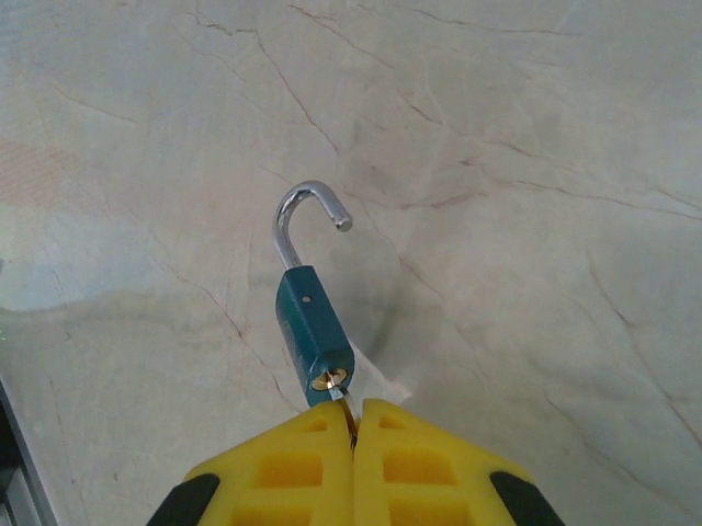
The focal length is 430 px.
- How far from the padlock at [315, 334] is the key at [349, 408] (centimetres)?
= 1.7
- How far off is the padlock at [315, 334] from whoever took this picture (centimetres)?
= 9.4
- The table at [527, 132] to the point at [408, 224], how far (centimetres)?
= 3.5
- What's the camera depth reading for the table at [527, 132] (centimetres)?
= 9.7
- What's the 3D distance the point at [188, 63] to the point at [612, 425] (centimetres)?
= 18.1
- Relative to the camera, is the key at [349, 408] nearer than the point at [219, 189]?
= yes
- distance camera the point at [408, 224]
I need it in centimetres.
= 11.3
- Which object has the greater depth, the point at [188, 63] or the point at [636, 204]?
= point at [188, 63]
